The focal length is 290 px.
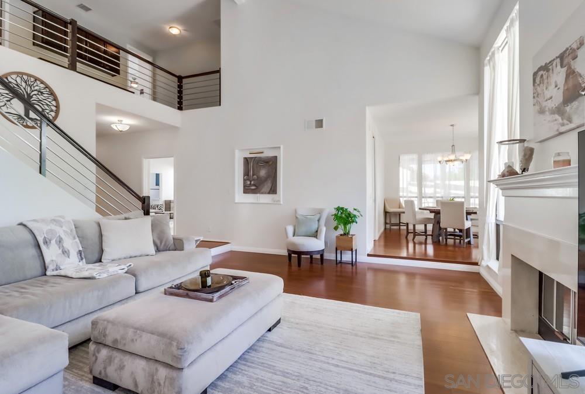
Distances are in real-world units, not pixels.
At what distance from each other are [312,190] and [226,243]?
81.7 inches

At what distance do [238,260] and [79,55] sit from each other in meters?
5.80

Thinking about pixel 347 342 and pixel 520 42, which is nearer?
pixel 347 342

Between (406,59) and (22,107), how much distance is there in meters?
5.66

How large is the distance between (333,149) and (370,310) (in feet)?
9.74

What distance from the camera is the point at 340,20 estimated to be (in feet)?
16.6

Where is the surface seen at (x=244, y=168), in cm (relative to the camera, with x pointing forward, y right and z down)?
(592, -96, -58)

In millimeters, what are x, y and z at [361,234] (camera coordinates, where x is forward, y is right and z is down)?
(5008, 1184, 644)

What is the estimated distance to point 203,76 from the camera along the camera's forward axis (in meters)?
7.64

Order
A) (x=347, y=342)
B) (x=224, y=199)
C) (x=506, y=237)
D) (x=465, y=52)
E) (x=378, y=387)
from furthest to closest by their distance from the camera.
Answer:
(x=224, y=199) → (x=465, y=52) → (x=506, y=237) → (x=347, y=342) → (x=378, y=387)

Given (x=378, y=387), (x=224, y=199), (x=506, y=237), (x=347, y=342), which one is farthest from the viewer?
(x=224, y=199)

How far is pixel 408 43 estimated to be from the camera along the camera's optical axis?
4.66 meters

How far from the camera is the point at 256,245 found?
5.80 metres

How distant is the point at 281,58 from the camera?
18.1ft

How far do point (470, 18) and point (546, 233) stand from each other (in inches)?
126

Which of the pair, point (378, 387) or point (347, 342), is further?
point (347, 342)

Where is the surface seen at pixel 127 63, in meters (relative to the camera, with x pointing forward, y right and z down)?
(7.37, -4.14, -3.36)

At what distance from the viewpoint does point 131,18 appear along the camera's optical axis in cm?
663

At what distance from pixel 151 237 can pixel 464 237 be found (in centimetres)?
580

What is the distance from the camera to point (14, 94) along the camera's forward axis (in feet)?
9.13

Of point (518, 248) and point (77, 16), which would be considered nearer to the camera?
point (518, 248)

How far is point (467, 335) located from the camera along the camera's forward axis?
7.98 ft

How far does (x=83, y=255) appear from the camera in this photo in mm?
2857
